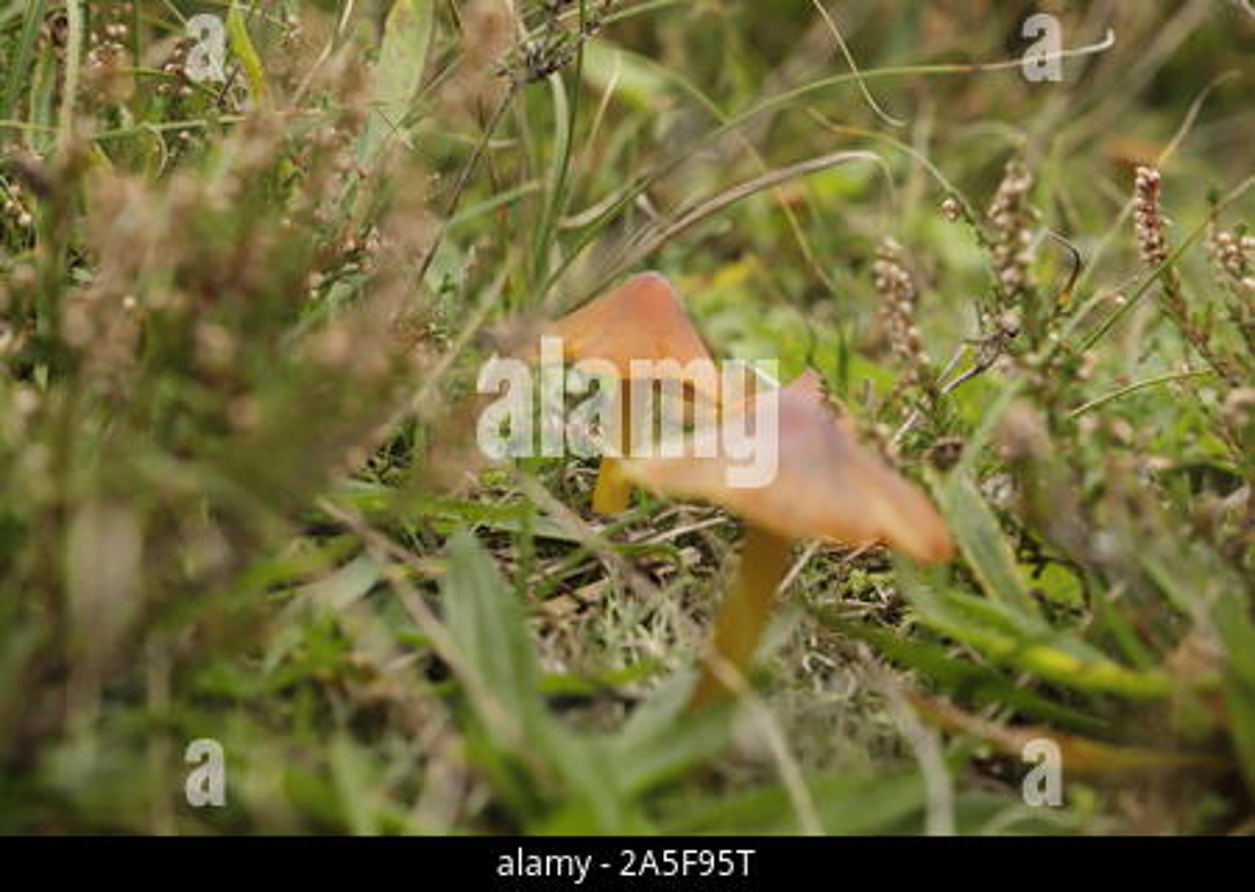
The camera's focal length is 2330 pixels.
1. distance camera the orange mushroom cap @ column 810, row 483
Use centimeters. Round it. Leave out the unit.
28
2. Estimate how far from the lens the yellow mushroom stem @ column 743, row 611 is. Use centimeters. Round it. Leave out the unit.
29
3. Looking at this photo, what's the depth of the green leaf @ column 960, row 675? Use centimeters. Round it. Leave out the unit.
31
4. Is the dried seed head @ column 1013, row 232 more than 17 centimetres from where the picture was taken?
Yes.
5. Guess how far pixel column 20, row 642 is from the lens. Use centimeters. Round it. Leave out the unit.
26
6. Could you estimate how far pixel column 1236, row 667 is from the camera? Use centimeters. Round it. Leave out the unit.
28
